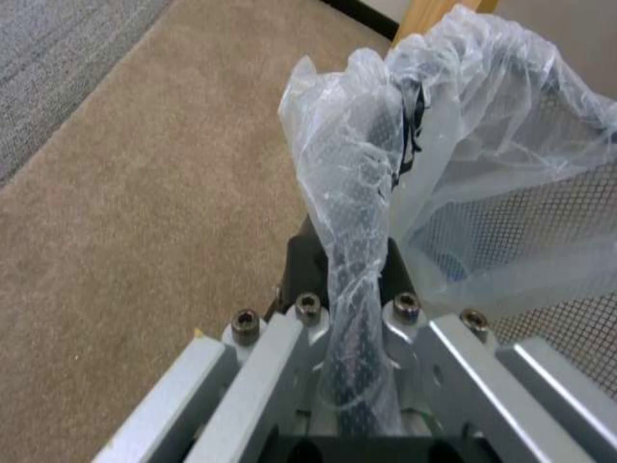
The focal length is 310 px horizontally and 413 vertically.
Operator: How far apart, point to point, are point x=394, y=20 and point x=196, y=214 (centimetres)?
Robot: 92.5
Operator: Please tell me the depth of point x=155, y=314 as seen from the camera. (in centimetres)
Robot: 37.3
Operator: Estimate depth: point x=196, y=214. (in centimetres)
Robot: 46.2
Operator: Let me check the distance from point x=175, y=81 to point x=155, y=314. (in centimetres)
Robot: 37.0
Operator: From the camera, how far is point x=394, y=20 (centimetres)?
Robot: 106.3
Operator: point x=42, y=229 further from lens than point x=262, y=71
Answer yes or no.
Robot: No
